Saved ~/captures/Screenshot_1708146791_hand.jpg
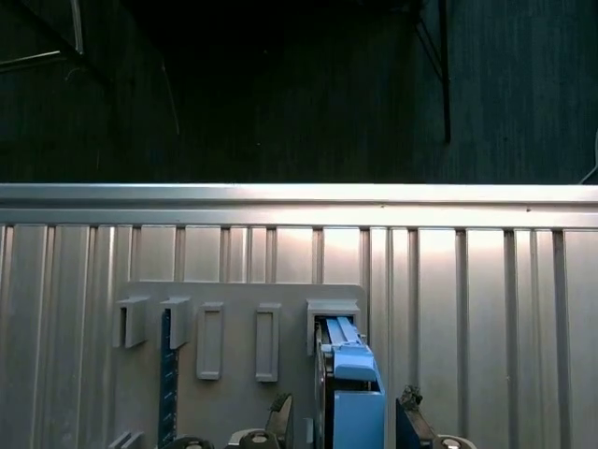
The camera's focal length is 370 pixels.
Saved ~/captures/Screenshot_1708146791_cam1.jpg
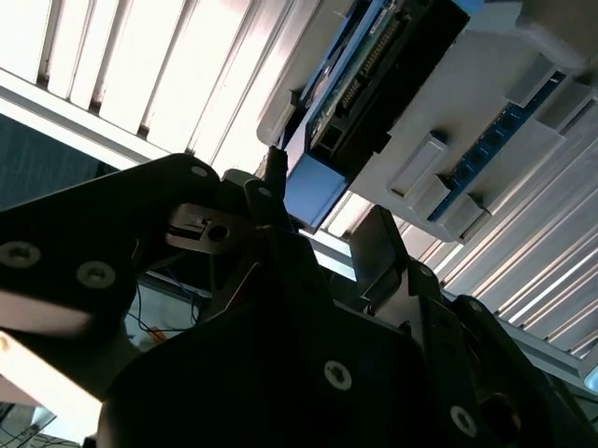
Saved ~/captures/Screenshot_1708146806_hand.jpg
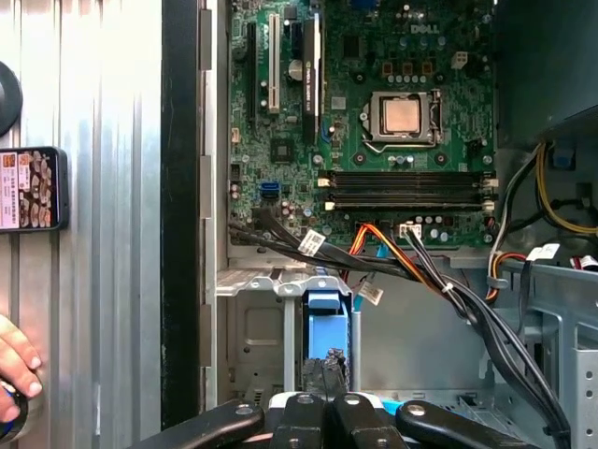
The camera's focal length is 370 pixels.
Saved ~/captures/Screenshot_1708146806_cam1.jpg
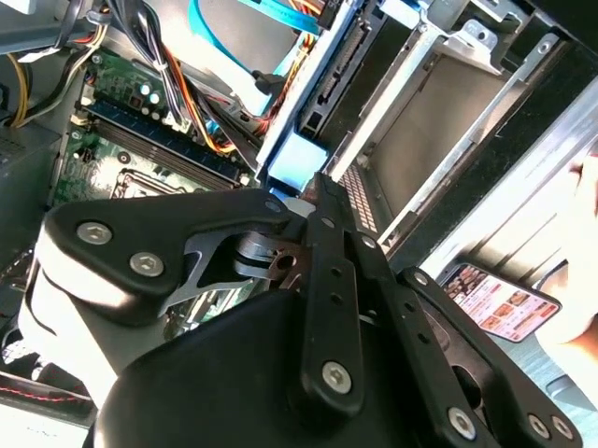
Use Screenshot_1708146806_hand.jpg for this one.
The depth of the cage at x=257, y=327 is 35cm.
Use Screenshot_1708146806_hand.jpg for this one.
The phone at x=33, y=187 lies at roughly 34cm from the camera.
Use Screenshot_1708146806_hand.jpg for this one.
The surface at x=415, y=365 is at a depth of 36cm.
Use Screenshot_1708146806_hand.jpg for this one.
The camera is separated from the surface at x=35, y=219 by 34cm.
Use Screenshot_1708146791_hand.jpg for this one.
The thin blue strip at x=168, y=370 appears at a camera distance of 28cm.
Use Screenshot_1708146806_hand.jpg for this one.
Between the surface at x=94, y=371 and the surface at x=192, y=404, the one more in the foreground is the surface at x=192, y=404.
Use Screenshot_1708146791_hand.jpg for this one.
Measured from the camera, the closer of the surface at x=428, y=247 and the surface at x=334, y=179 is the surface at x=428, y=247.
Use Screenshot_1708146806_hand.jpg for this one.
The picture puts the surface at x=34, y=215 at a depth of 34cm.
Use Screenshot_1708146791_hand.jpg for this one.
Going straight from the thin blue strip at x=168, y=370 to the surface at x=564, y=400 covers 32cm.
